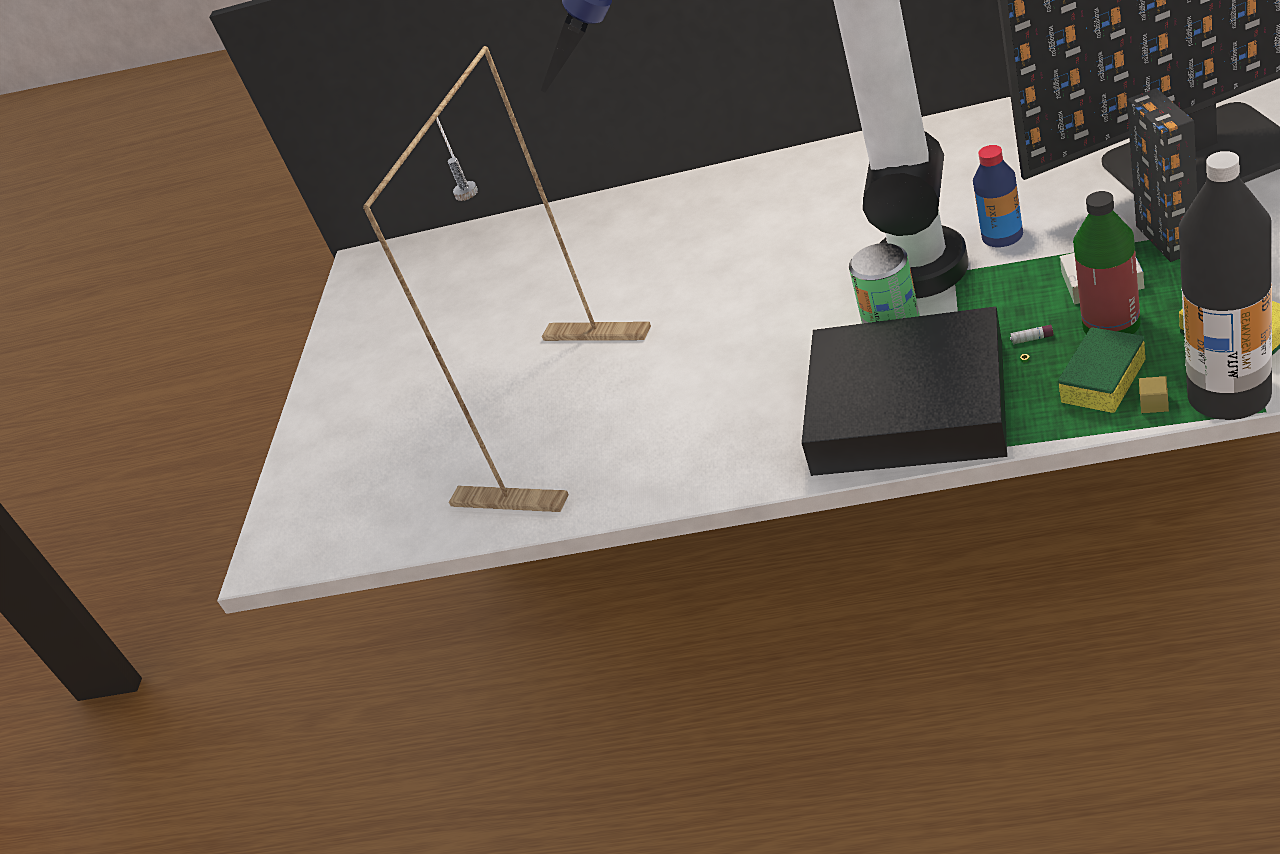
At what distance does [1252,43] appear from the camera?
1.85 meters

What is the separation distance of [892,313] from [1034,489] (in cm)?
91.4

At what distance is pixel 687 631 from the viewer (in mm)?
2578

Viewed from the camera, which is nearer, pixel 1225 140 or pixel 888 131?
pixel 888 131

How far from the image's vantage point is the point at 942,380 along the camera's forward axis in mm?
1680

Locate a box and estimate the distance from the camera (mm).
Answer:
(1161, 168), 1725 mm

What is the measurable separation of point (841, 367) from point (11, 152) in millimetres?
4342

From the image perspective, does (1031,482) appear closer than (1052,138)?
No

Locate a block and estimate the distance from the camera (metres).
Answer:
(1153, 394), 1.605 metres

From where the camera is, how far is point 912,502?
8.707 ft

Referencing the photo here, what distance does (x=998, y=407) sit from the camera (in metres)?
1.62

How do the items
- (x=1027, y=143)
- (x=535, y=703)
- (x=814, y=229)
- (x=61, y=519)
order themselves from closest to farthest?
1. (x=1027, y=143)
2. (x=814, y=229)
3. (x=535, y=703)
4. (x=61, y=519)

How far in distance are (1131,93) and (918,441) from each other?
583mm

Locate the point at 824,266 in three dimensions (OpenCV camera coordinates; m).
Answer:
(0.258, -0.224, 2.006)

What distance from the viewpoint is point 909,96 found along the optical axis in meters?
1.74

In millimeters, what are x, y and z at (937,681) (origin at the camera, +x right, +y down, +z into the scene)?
(485, 415, 2345)

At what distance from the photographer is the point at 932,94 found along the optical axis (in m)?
2.19

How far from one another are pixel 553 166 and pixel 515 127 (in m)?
0.49

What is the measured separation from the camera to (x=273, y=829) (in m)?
2.51
